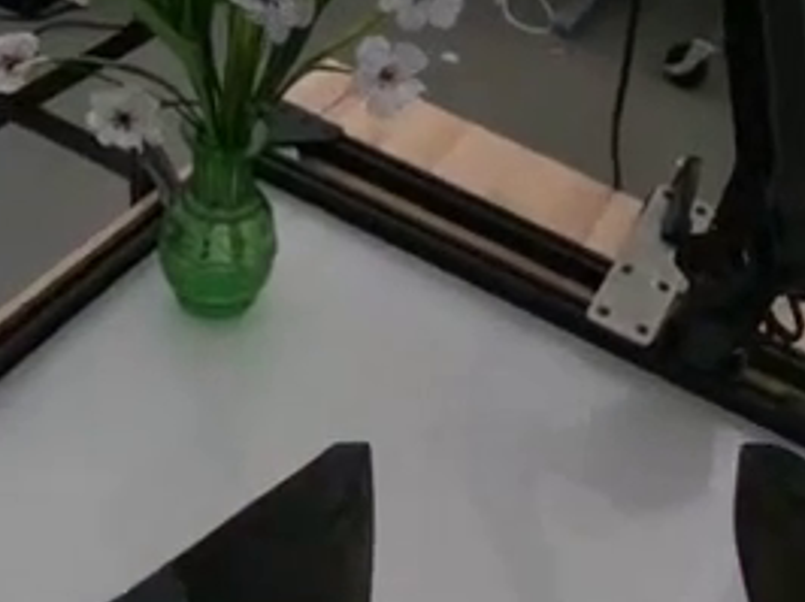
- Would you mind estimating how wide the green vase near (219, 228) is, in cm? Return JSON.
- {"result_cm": 7.0}
